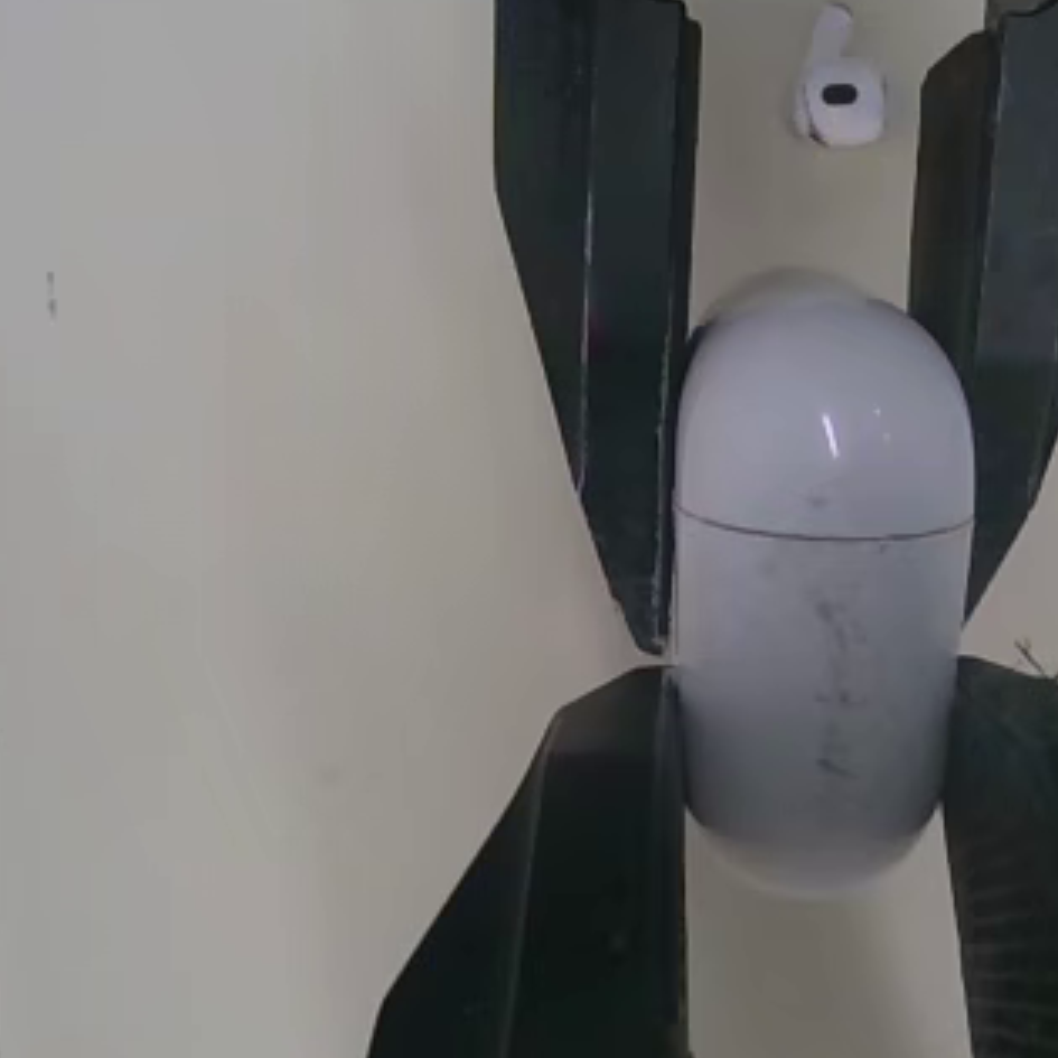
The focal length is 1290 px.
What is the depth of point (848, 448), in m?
0.08
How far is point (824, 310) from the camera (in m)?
0.09
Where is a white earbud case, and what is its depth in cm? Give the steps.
Location: (824, 579)
Opposite edges: (806, 884), (832, 284)
Span in pixels = sqrt((832 - 806)**2 + (884 - 284)**2) = 601 px
Actual span ~ 4.1 cm
Distance = focal length * actual span / span in pixels = 1290 * 4.1 / 601 = 8.8 cm
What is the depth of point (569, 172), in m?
0.10
